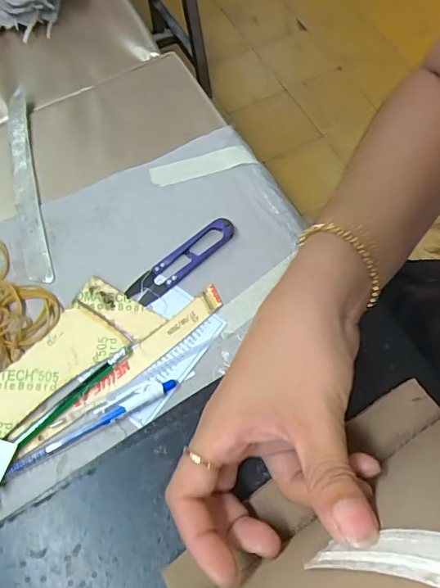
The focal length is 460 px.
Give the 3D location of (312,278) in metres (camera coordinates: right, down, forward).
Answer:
(0.043, -0.007, 0.212)

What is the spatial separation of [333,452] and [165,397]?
15.2 cm

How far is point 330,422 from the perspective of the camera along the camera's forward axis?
19.1 cm

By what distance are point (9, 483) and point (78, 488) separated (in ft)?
0.237

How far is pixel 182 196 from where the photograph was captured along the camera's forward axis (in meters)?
0.376

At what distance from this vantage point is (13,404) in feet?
1.007

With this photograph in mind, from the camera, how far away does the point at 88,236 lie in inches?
14.17

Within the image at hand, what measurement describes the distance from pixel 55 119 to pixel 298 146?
100.4cm

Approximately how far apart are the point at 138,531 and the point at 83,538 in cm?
2.9

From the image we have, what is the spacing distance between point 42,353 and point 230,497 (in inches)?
6.64

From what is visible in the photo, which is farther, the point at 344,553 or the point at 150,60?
the point at 150,60

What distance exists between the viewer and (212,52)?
1.438 metres

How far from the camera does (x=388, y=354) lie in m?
0.284

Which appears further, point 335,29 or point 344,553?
point 335,29

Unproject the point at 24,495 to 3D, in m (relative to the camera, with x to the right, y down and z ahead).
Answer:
(-0.124, 0.128, 0.291)

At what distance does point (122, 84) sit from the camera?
422 mm

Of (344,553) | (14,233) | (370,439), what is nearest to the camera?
(344,553)

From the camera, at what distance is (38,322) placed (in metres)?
0.332

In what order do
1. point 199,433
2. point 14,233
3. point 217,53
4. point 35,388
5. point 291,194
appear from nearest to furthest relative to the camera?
point 199,433
point 35,388
point 14,233
point 291,194
point 217,53

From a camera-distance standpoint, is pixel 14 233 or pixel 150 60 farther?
pixel 150 60

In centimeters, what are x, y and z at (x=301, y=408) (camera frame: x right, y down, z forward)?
(3.5, 4.9, 19.6)

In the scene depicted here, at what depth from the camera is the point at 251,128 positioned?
130.8 cm

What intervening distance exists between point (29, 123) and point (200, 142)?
151 millimetres
